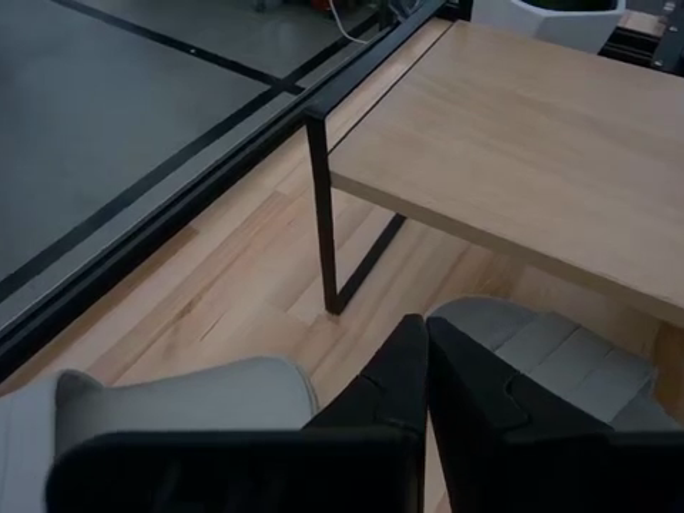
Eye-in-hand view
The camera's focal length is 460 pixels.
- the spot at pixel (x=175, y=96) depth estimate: 88 in
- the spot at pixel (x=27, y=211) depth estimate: 69 in
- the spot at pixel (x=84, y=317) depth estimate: 15 in
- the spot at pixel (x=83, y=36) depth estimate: 103 in
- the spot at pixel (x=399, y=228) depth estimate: 16 in
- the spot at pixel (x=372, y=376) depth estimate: 3 in
